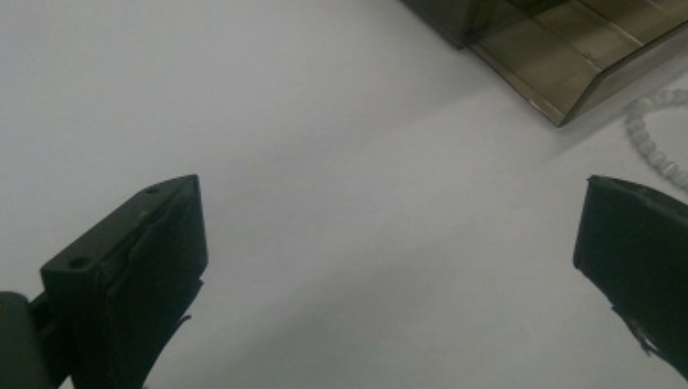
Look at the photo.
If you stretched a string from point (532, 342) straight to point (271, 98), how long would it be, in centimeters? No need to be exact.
approx 14 centimeters
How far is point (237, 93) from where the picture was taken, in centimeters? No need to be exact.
I'd say 18 centimeters.
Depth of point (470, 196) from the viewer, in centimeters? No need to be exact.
Roughly 16 centimeters from the viewpoint.
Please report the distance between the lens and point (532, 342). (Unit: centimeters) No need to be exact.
Approximately 13 centimeters.
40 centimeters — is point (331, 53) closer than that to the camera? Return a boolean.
True
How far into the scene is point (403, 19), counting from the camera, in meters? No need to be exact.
0.21 meters.
